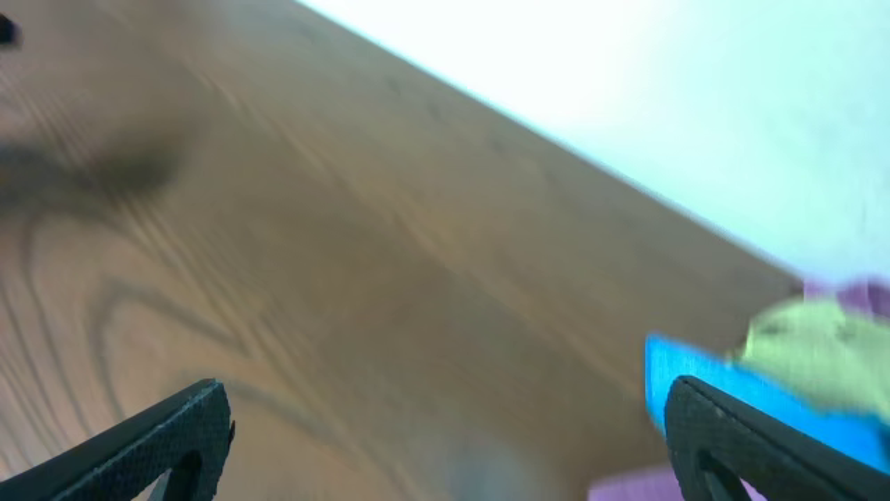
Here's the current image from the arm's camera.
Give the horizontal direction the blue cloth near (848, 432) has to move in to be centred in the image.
Left.
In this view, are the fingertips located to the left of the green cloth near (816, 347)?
Yes.
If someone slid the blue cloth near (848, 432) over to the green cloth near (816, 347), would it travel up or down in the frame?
Up.
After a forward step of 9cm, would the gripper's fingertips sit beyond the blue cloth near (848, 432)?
No.
